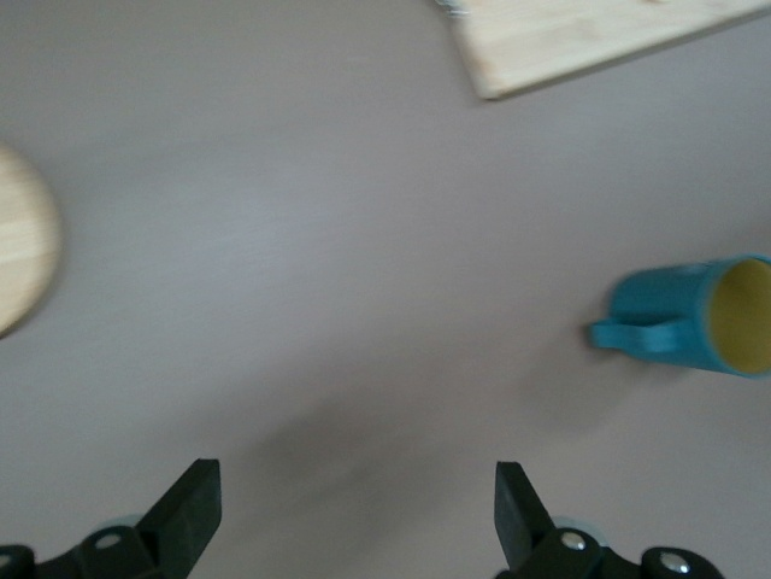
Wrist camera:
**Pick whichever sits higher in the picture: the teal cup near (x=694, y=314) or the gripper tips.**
the teal cup near (x=694, y=314)

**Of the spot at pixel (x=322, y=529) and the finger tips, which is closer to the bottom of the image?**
the spot at pixel (x=322, y=529)

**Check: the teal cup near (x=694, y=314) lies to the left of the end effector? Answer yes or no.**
no

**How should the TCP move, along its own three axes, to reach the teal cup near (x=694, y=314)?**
0.206 m to the right; 0.038 m up; 0.137 m forward

